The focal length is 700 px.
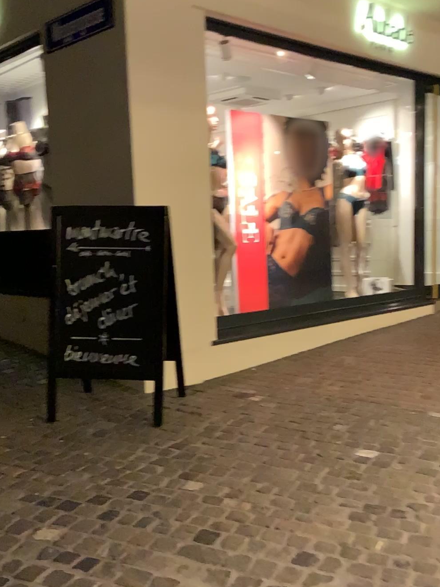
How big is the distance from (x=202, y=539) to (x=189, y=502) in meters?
0.32

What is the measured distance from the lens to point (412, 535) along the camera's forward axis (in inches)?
103

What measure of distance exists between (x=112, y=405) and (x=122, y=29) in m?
2.32

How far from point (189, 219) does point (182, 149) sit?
18.4 inches

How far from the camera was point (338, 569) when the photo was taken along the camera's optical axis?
2415 mm

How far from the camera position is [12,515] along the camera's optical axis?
9.48ft

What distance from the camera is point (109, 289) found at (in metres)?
4.03

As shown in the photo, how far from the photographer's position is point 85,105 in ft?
15.9

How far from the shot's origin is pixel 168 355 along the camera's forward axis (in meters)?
4.65

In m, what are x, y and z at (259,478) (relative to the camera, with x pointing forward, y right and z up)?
(3.18, 0.18, -0.84)

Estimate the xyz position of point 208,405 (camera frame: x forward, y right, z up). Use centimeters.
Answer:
(433, -7, -69)

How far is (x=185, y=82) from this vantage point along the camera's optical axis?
4786mm

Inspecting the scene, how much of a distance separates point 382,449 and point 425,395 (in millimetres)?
988

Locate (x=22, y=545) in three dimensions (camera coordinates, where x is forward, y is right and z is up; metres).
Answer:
(2.65, -0.74, -0.94)

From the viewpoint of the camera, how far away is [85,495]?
3054mm

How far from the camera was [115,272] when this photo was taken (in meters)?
4.03
